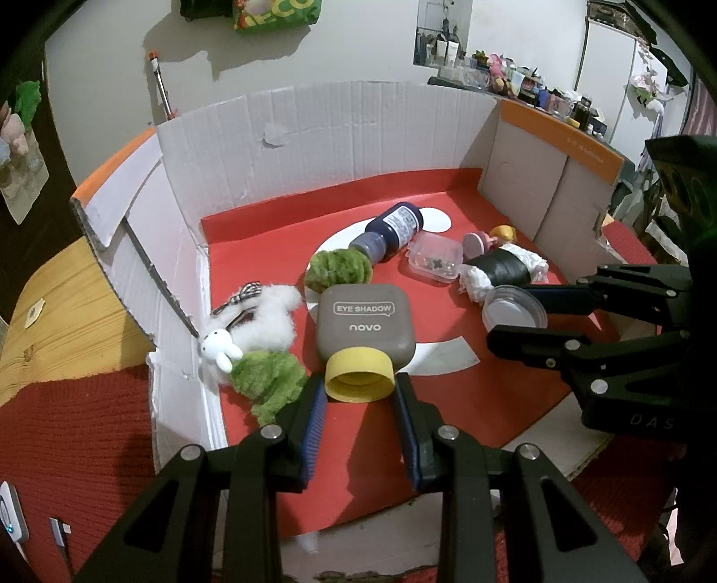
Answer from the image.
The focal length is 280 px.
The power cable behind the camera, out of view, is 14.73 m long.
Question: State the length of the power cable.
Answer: 14.73 m

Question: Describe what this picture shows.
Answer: Black robotic grippers reach into an open cardboard box with a red base that holds small items, including a grey case, a dark blue bottle, green fuzzy pieces and a fluffy white toy.

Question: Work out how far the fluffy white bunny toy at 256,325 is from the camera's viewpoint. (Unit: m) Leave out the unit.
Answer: 0.119

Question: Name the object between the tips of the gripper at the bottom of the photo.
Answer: A yellow round cap or ring

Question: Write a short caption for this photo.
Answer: Robot grippers at work over a red-lined box of small objects.

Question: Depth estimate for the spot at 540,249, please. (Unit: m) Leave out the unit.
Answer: 0.192

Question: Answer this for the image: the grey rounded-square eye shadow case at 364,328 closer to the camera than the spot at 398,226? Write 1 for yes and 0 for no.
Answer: 1

